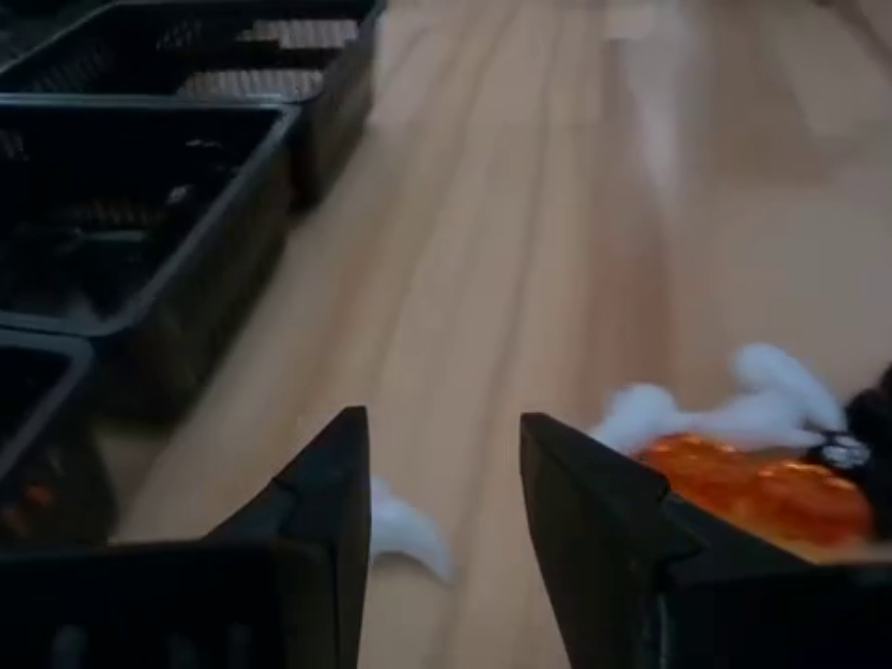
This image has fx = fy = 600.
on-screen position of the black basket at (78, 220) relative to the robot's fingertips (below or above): Above.
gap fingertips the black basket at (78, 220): 0.227 m.
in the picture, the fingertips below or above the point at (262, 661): Above.
